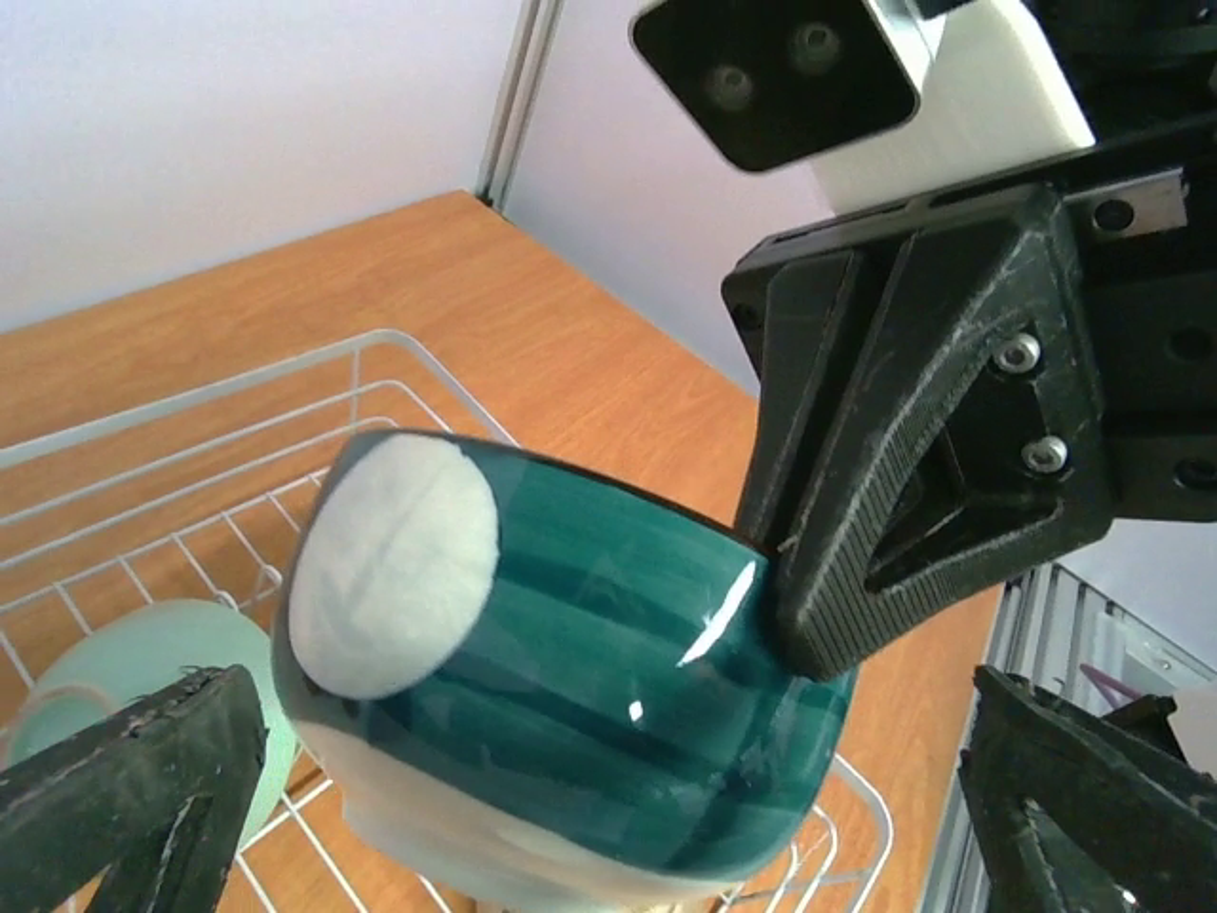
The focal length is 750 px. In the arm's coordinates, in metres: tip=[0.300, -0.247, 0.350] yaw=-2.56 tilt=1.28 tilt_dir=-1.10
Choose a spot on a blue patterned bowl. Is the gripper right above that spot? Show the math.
Blue patterned bowl: pixel (546, 704)
Spot straight below the gripper: (597, 728)
Gap right in the picture ≈ -0.007 m
Gap up in the picture ≈ 0.004 m
Picture right, in the arm's axes = (cos(yaw), sin(yaw)) = (cos(-2.56), sin(-2.56)) = (-0.836, -0.549)
Picture up, in the arm's axes = (-sin(yaw), cos(yaw)) = (0.549, -0.836)
Move = gap right × picture right + gap up × picture up = -0.007 × (-0.836, -0.549) + 0.004 × (0.549, -0.836) = (0.008, 0.000) m
Target = tip + move = (0.300, -0.247) + (0.008, 0.000) = (0.308, -0.247) m
Distance to move = √(0.008² + 0.000²) = 0.008 m
Lined up (within 0.02 m)? 0.008 < 0.02, so yes
